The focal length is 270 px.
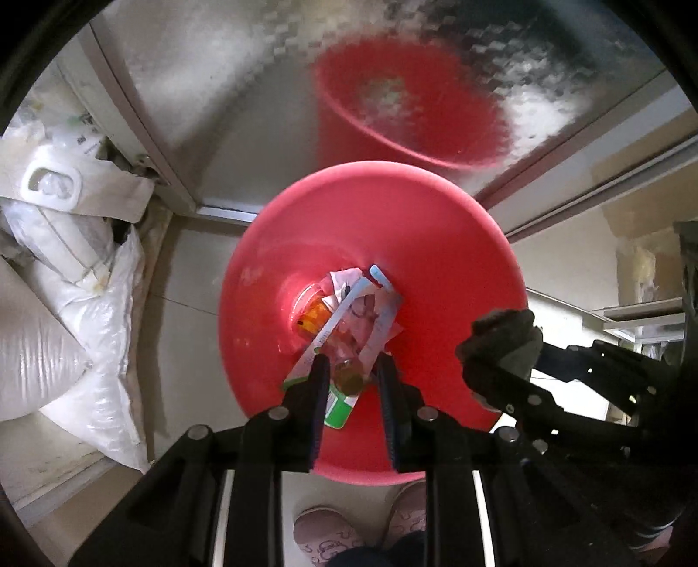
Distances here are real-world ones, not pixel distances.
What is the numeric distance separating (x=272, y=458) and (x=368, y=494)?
31.6cm

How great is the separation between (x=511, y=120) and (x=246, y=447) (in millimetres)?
186

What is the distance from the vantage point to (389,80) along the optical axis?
10.1cm

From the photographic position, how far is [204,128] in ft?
0.48

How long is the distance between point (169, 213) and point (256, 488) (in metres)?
0.35

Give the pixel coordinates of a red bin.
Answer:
[436, 196]

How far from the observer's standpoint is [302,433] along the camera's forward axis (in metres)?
0.07

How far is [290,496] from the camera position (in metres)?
0.26

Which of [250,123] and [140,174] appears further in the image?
[140,174]

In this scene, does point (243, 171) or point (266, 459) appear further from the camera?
point (243, 171)

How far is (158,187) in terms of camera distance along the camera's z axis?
8.50 inches

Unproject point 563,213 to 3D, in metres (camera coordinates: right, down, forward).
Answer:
(0.175, -0.065, 0.161)

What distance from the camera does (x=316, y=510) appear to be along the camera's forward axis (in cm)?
25.4

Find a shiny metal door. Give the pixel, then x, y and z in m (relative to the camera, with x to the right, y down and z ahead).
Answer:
(218, 87), at (-0.079, -0.123, 0.108)

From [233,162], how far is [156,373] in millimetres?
256

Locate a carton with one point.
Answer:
[362,314]

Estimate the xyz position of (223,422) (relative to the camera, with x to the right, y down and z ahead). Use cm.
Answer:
(-15.0, 15.2, 25.8)

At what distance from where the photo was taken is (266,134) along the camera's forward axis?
156 millimetres

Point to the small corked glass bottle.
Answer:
(349, 381)

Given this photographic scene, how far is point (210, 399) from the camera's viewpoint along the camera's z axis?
0.26 metres

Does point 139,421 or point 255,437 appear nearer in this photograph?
point 255,437
